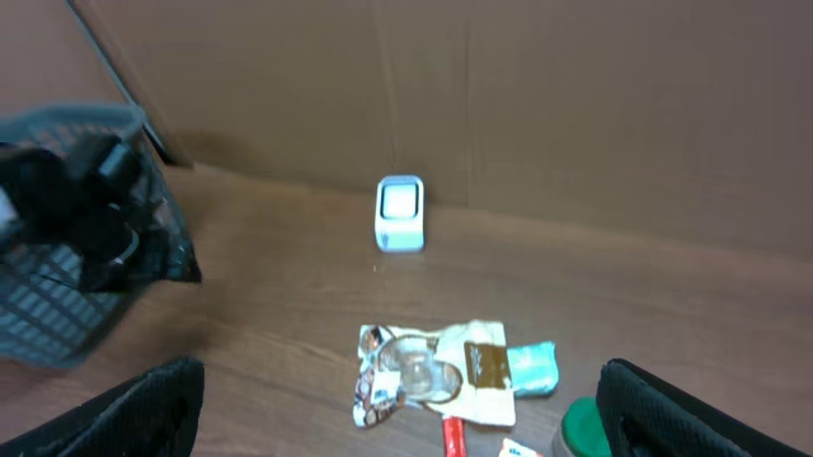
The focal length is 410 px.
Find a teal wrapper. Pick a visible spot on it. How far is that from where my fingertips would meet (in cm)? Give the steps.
Where the fingertips would meet: at (401, 378), depth: about 9.5 cm
Teal wrapper: at (531, 359), depth: about 58.4 cm
Forward = object depth - fingertip depth = 58.4 - 9.5 = 48.9 cm
Right of the fingertips: about 18.3 cm
Down from the fingertips: about 15.4 cm
Total distance = sqrt(forward^2 + right^2 + down^2) = sqrt(48.9^2 + 18.3^2 + 15.4^2) = 54.4 cm
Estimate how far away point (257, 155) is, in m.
0.991
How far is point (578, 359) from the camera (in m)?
0.603
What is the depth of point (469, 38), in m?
0.610
